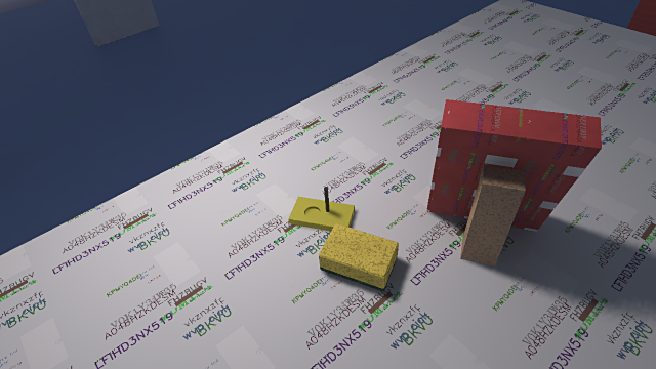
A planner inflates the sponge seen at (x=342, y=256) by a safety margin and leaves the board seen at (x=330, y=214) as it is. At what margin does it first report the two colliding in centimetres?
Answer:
1.0 centimeters
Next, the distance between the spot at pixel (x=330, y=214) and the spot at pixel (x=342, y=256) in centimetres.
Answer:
10.0 centimeters
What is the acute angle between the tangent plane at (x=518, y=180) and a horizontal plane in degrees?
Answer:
0 degrees
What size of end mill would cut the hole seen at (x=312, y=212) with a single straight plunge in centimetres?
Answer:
2.5 centimeters
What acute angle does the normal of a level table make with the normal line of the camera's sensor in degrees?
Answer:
46 degrees
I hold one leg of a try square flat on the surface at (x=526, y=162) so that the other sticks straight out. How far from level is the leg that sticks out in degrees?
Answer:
17 degrees
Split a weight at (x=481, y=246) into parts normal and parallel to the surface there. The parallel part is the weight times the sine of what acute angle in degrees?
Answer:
90 degrees
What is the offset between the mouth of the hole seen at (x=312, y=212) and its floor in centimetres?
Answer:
0.5 centimeters
